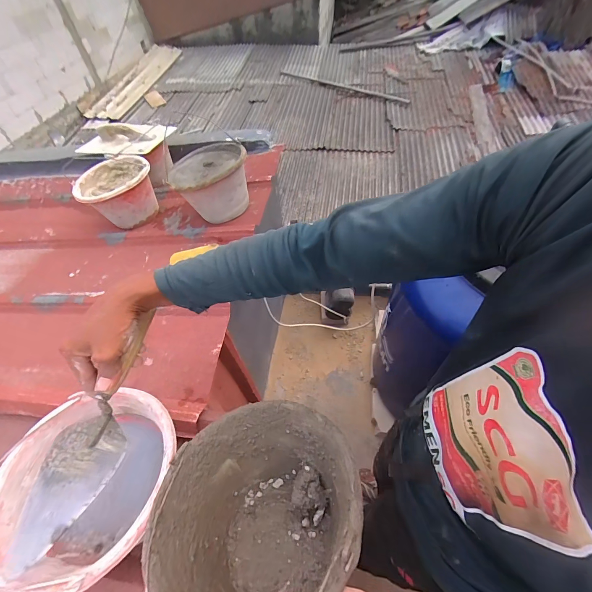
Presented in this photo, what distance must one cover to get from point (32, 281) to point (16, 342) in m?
0.224

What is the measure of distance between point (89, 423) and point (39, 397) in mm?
367

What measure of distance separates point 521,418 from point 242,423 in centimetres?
35.6

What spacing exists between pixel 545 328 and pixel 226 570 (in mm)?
493

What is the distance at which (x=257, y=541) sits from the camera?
1.437ft

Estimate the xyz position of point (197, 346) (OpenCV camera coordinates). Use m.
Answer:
(-0.219, 0.111, 0.661)

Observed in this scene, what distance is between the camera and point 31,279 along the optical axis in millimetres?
906

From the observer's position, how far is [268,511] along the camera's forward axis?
469mm

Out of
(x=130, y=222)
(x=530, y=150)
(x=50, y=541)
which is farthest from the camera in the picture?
(x=130, y=222)

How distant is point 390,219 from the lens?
0.298m

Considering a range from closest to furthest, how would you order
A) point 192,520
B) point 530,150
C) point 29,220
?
point 530,150, point 192,520, point 29,220

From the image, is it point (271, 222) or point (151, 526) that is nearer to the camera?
point (151, 526)

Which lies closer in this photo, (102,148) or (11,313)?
(11,313)

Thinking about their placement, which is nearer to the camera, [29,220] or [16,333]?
[16,333]

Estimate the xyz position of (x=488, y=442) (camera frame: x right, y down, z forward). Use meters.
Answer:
(0.175, 0.134, 0.272)

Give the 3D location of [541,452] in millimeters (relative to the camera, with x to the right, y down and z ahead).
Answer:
(180, 115, 219)

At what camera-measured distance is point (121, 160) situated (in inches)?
39.51

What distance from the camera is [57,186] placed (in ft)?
4.175

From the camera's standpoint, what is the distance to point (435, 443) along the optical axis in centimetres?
38.1

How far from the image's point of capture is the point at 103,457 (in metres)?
0.376

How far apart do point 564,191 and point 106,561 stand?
0.575 m

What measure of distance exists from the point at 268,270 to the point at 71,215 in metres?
1.131

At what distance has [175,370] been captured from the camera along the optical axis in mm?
646
